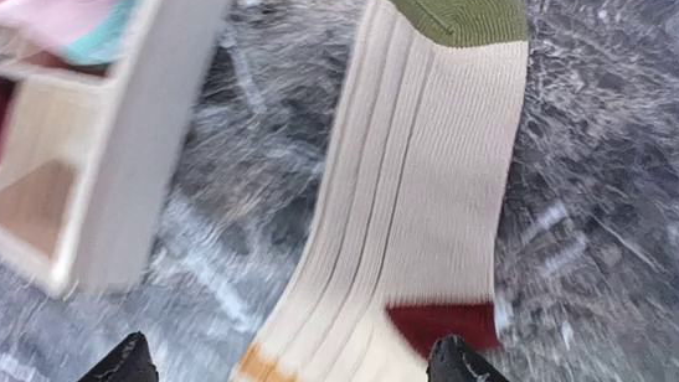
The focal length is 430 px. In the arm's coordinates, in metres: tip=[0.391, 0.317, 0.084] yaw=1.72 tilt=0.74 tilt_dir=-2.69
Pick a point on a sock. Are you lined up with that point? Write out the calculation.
Sock: at (399, 249)
Spot straight below the gripper: (342, 317)
Offset right in the picture ≈ 0.022 m
Offset up in the picture ≈ 0.027 m
Picture right, in the arm's axes = (cos(yaw), sin(yaw)) = (cos(1.72), sin(1.72)) = (-0.149, 0.989)
Picture up, in the arm's axes = (-sin(yaw), cos(yaw)) = (-0.989, -0.149)
Move = offset right × picture right + offset up × picture up = 0.022 × (-0.149, 0.989) + 0.027 × (-0.989, -0.149) = (-0.030, 0.018) m
Target = tip + move = (0.391, 0.317) + (-0.030, 0.018) = (0.361, 0.335) m
Length of the move = √((-0.030)² + 0.018²) = 0.035 m
Lined up (within 0.02 m)? 0.035 ≥ 0.02, so no
